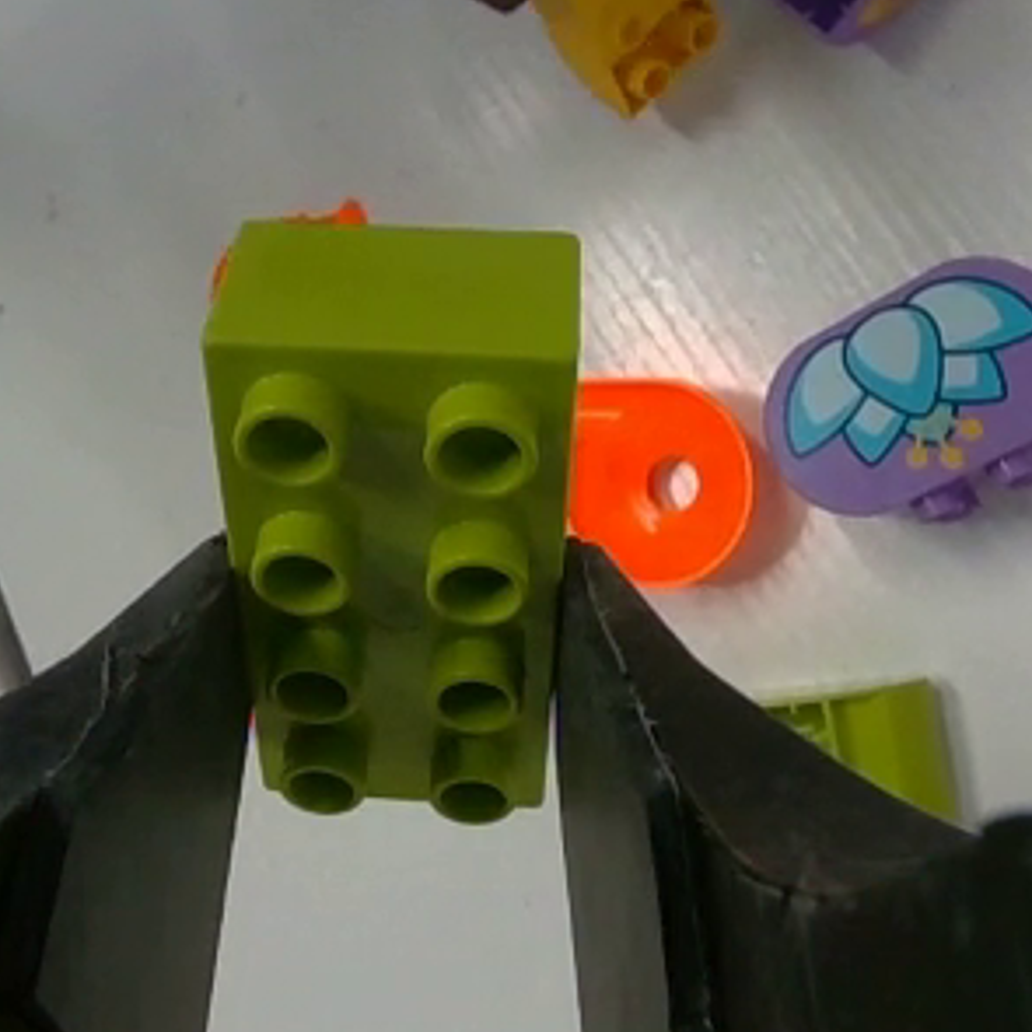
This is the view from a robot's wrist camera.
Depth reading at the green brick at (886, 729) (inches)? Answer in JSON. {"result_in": 10.9}
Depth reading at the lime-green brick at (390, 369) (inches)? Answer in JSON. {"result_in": 4.4}
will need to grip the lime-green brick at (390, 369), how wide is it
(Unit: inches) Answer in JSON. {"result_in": 1.2}
